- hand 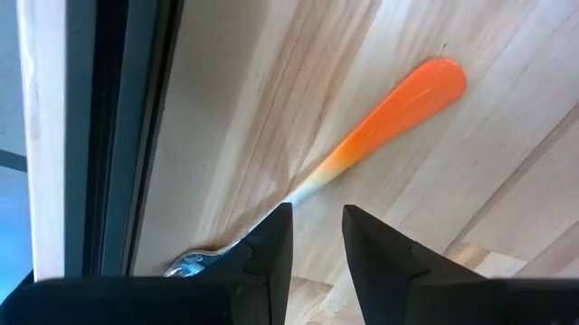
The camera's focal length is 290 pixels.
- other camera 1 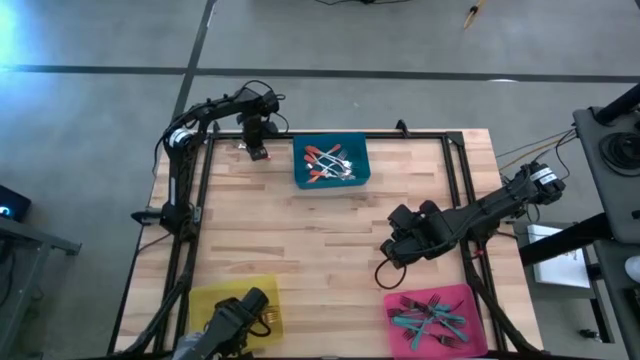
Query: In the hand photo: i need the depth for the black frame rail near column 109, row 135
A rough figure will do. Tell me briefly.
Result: Maybe 8 cm.
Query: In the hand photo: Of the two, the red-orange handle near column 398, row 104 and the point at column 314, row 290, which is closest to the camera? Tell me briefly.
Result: The red-orange handle near column 398, row 104 is nearer the lens.
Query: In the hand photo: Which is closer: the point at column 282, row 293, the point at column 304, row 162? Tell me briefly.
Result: The point at column 282, row 293 is closer.
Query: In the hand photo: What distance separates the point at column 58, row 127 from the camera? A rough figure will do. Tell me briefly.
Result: 9 cm from the camera.
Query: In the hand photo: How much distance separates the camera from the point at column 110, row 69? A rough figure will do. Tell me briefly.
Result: It's roughly 7 cm from the lens.
